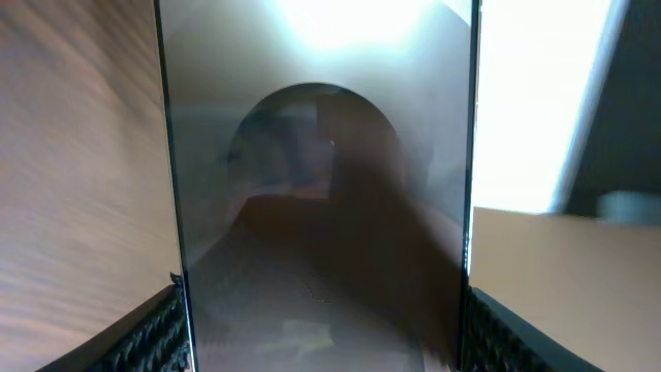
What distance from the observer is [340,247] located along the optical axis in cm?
8.9

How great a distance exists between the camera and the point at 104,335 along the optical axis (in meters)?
0.067

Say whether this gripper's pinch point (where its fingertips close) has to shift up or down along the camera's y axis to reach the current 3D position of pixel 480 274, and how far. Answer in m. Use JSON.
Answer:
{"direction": "down", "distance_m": 0.211}

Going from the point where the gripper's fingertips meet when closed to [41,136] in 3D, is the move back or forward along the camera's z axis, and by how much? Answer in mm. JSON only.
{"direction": "forward", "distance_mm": 140}

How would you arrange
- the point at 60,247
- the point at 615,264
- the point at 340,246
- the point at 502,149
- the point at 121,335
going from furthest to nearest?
the point at 615,264, the point at 502,149, the point at 60,247, the point at 340,246, the point at 121,335

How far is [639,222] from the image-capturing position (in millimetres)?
836

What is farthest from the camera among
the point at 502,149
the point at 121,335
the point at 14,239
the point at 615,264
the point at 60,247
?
the point at 615,264

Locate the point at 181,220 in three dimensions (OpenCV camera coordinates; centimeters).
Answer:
(-4.0, 0.9, 8.9)

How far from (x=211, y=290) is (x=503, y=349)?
7.3cm

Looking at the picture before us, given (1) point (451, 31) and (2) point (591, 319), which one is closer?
(1) point (451, 31)

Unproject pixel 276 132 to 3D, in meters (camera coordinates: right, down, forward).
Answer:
(-0.014, -0.013, 0.084)

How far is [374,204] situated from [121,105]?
0.910 feet

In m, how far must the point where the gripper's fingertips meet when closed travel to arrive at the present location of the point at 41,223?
0.259

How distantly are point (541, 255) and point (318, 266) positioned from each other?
0.992 meters

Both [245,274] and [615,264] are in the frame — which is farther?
[615,264]

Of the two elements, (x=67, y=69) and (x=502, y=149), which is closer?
(x=67, y=69)

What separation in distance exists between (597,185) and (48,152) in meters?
0.959

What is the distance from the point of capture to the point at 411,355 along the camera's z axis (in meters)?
0.094

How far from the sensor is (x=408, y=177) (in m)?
0.085

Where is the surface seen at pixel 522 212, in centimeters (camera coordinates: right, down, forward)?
(55.3, 7.6, 97.7)

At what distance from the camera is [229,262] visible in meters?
0.090

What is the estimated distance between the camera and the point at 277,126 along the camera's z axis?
8.3cm

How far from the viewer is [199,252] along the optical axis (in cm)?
9.0

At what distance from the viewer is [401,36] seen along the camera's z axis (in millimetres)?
78

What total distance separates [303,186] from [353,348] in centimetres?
4.8

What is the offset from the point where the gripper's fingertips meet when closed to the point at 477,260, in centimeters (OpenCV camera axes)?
(41.1, 17.8, 85.4)

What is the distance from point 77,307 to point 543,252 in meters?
0.995
